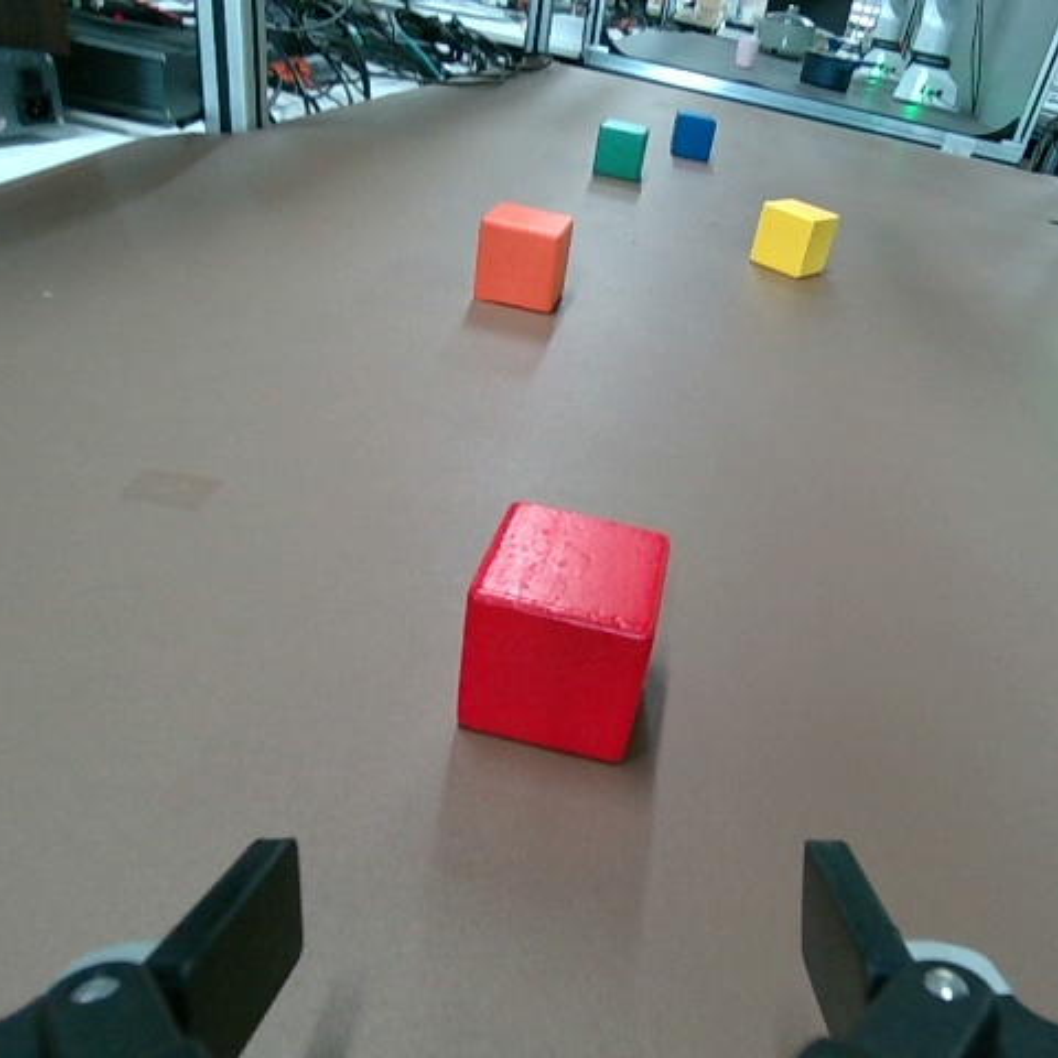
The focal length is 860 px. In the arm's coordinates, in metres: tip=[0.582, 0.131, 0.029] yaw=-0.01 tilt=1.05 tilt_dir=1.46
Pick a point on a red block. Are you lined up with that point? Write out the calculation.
Red block: pixel (560, 631)
Where the gripper would land if lowered straight down: (531, 972)
Gap right in the image ≈ -0.001 m
Gap up in the image ≈ 0.069 m
Image right, in the arm's axes = (cos(yaw), sin(yaw)) = (cos(-0.01), sin(-0.01)) = (1.000, -0.010)
Image up, in the arm's axes = (-sin(yaw), cos(yaw)) = (0.010, 1.000)
Move = gap right · image right + gap up · image up = -0.001 · (1.000, -0.010) + 0.069 · (0.010, 1.000) = (0.000, 0.069) m
Target = tip + move = (0.582, 0.131) + (0.000, 0.069) = (0.582, 0.200) m
Length of the move = √(0.000² + 0.069²) = 0.069 m
Lined up (within 0.02 m)? 0.069 ≥ 0.02, so no
